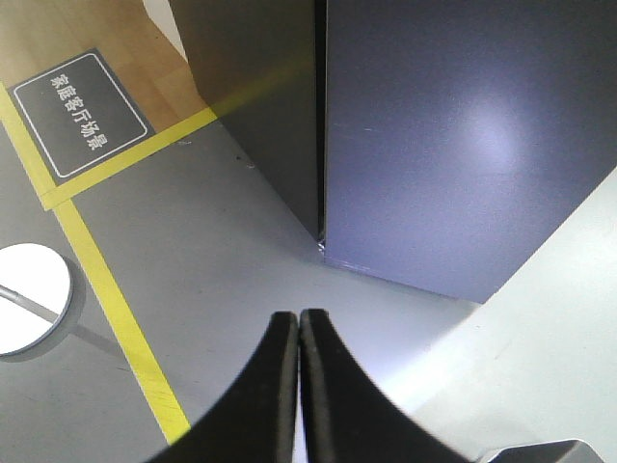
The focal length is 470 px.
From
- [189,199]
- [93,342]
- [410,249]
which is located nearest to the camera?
[410,249]

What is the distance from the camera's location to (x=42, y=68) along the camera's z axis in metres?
1.485

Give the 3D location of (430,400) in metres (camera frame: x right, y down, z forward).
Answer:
(0.284, 0.392, 1.005)

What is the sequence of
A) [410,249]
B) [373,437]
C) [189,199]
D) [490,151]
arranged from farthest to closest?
[189,199] → [410,249] → [490,151] → [373,437]

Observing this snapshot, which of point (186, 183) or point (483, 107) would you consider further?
point (186, 183)

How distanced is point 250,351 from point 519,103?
2.619ft

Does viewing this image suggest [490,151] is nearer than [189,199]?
Yes

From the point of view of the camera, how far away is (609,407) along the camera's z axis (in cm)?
98.0

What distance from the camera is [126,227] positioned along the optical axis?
1222 mm

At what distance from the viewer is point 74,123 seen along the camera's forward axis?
1380 millimetres

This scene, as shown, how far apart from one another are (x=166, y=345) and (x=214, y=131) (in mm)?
591

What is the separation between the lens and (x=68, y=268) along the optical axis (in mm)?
1176

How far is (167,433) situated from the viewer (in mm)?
1003

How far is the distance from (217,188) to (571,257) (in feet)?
2.904

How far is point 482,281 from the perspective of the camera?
3.062 ft

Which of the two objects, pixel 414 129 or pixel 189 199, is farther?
pixel 189 199

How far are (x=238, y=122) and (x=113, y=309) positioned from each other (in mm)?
536

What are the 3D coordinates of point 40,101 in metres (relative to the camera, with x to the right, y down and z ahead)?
(-0.760, -0.337, 1.426)

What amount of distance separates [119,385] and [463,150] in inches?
34.41

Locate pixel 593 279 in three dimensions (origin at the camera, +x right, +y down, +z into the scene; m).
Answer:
(0.688, 0.149, 1.102)

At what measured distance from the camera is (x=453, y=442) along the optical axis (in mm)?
972

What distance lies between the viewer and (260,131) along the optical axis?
1.032 metres

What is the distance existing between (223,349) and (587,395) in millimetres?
779
